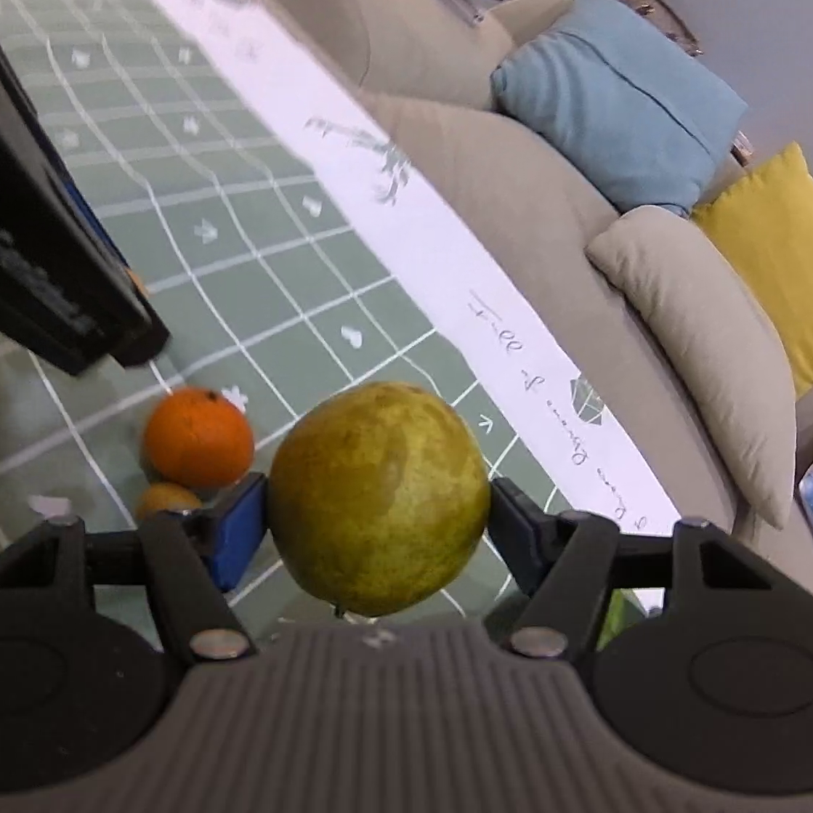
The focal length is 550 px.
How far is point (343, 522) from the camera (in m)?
0.115
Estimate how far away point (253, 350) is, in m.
0.272
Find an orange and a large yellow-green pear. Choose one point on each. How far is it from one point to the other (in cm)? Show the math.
Orange: at (197, 447), depth ~ 19.0 cm
Large yellow-green pear: at (377, 498), depth ~ 11.5 cm
Difference across the image ~ 6.6 cm
Depth difference = 19.0 - 11.5 = 7.5 cm
Straight-line distance = sqrt(difference across the image**2 + depth difference**2) = sqrt(6.6**2 + 7.5**2) = 10.0 cm
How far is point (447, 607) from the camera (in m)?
0.250
